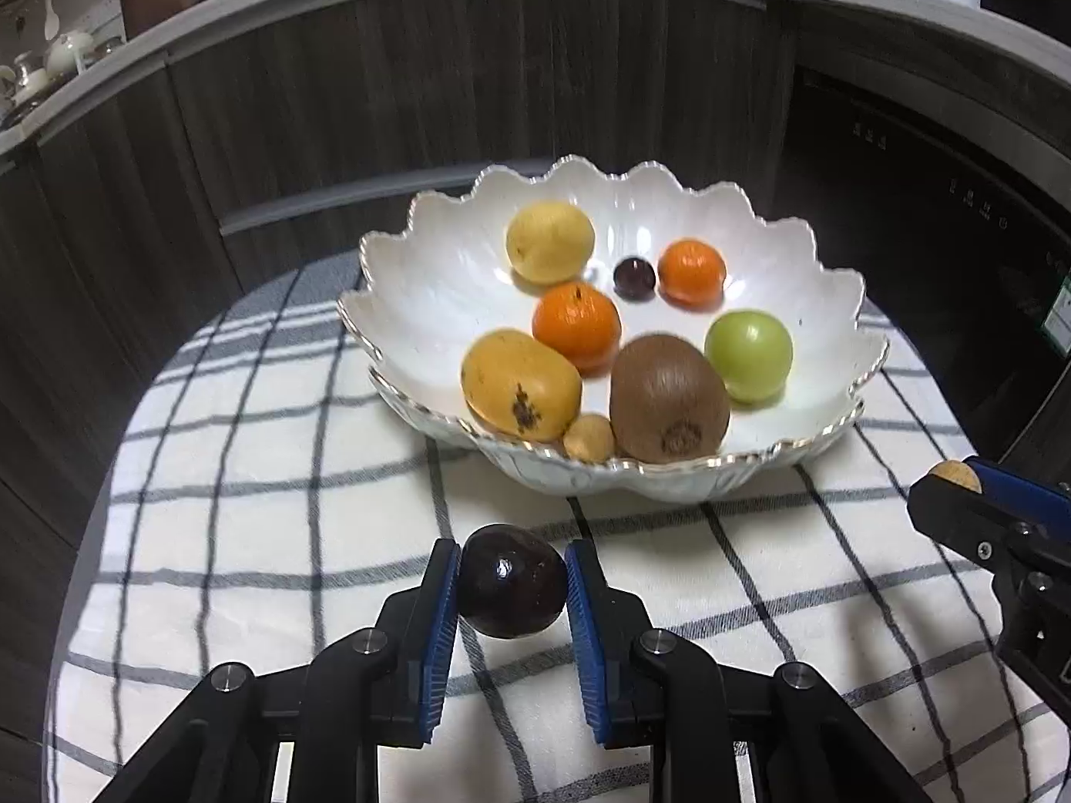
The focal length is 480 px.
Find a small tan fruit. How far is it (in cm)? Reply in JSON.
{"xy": [589, 439], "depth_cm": 20.1}
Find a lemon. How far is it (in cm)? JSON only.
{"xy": [549, 241], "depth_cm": 27.2}
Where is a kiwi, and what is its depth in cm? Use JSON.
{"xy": [669, 399], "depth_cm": 17.8}
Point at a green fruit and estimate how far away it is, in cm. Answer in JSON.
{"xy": [750, 357], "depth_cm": 20.8}
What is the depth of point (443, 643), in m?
0.083
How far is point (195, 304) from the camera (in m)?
0.760
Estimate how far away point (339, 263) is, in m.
0.375
